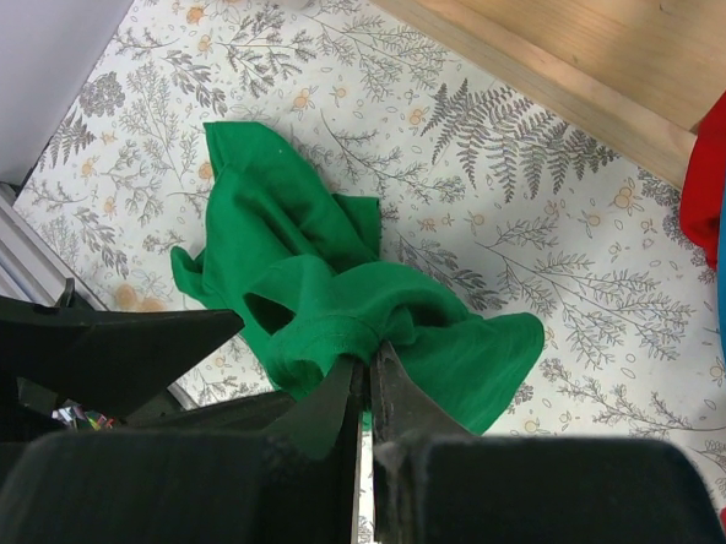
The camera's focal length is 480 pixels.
(1) Depth of pixel (247, 266) from the viewer?
Solution: 39.7 centimetres
(2) what is distance of pixel (646, 370) to the camera
Solution: 34.8 centimetres
(3) Is distance camera to pixel (108, 97) smaller than 33 centimetres?
Solution: no
(4) checking depth order, pixel (710, 428) or pixel (345, 50) nearer the camera?
Solution: pixel (710, 428)
(5) Need the farther of pixel (432, 75) and pixel (99, 141) from the camera.
Solution: pixel (99, 141)
